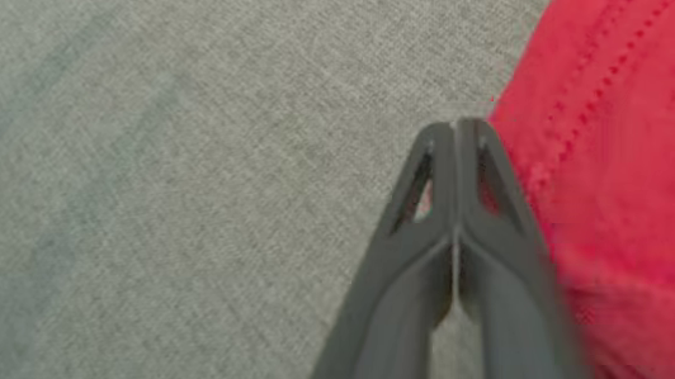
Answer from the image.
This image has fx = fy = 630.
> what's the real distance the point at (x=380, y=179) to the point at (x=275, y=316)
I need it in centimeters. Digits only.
3.6
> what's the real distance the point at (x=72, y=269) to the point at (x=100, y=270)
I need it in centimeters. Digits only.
1.0
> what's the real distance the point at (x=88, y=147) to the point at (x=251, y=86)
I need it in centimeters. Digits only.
5.3
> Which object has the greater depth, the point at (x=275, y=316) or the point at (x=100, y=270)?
point at (x=100, y=270)
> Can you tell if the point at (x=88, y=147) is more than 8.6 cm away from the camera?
yep
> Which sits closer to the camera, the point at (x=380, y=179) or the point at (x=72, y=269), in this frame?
point at (x=380, y=179)
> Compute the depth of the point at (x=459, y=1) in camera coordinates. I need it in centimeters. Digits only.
15.5
